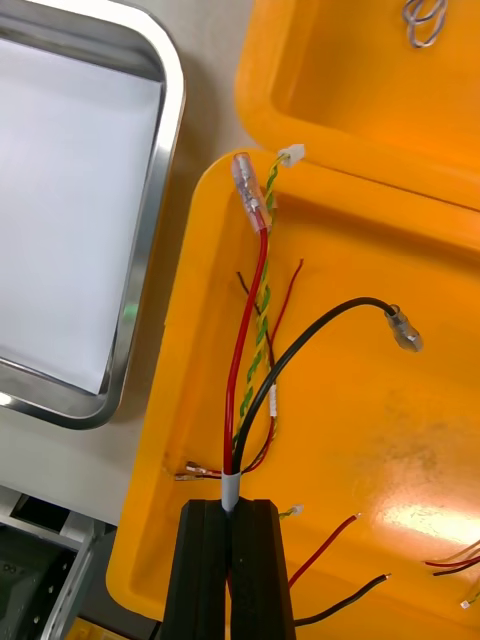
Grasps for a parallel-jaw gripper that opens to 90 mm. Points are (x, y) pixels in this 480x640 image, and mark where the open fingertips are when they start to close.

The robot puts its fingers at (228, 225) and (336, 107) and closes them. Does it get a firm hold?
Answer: Yes

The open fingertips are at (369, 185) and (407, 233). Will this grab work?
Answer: No

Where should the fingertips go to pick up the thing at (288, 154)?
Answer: [[220, 221], [348, 110]]

